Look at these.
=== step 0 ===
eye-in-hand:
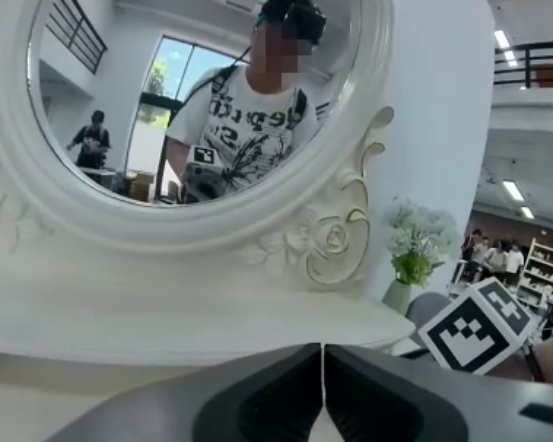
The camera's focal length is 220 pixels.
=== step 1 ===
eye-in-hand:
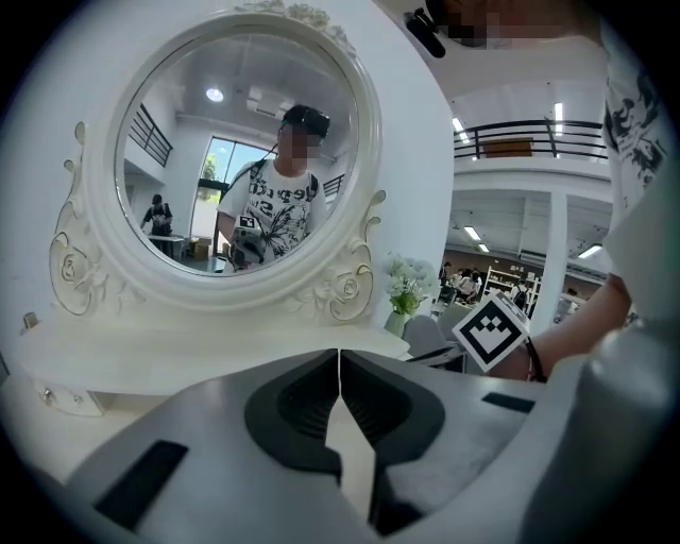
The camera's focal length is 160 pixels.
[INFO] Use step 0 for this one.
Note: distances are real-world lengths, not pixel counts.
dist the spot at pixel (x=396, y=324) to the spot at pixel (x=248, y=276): 226 mm.
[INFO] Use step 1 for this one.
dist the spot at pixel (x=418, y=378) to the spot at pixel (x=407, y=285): 312 mm.
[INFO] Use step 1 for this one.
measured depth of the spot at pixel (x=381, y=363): 83 mm.
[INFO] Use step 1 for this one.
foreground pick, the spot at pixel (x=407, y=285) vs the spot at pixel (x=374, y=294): The spot at pixel (x=407, y=285).
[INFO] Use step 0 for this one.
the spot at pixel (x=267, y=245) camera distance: 292 mm.
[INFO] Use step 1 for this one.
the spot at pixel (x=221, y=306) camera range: 205 mm.
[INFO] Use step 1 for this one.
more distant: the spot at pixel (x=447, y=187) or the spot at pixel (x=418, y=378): The spot at pixel (x=447, y=187).
